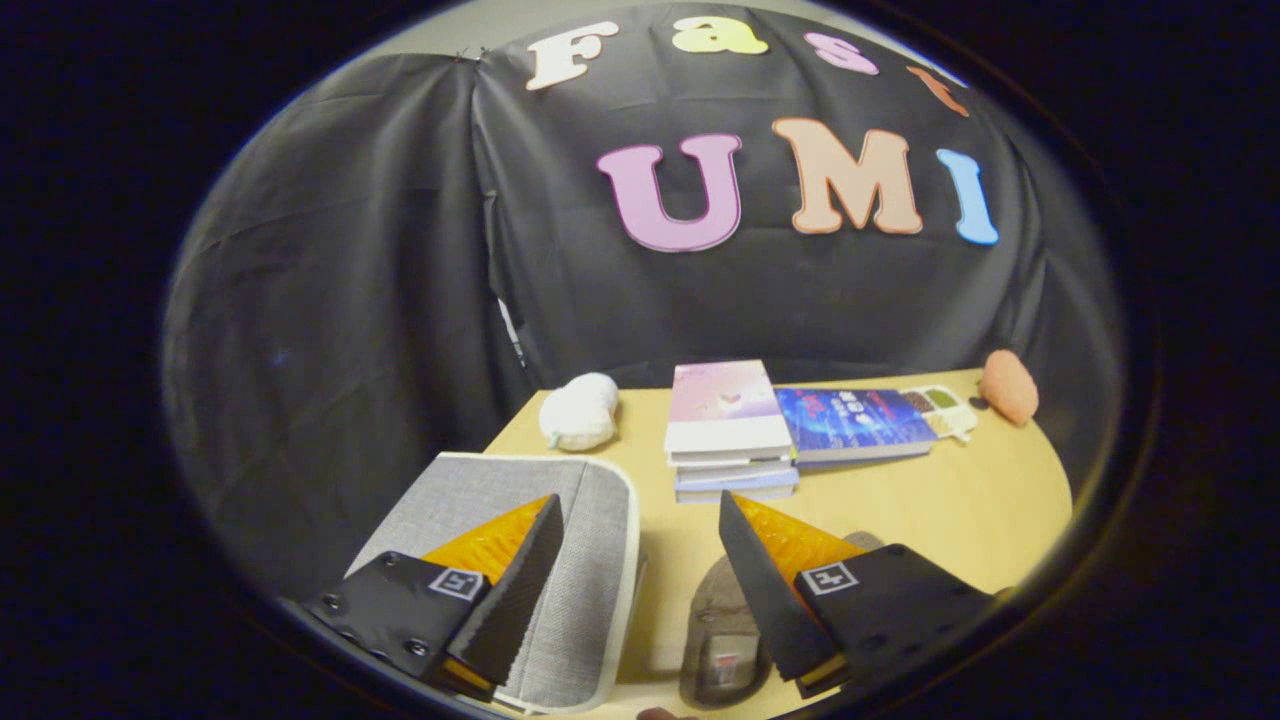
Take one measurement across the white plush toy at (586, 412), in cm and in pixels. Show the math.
Actual span ≈ 12.4 cm
Opposite edges: (540, 412), (613, 412)
Apparent span = 613 - 540 = 73 px
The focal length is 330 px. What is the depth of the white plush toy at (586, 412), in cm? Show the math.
Distance = focal length · actual span / apparent span = 330 · 12.4 / 73 = 56.1 cm
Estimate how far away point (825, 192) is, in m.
0.543
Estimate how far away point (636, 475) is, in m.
0.498
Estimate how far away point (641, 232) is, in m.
0.704
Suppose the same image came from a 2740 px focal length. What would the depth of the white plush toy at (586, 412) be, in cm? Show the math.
Distance = focal length · actual span / apparent span = 2740 · 12.4 / 73 = 465.4 cm
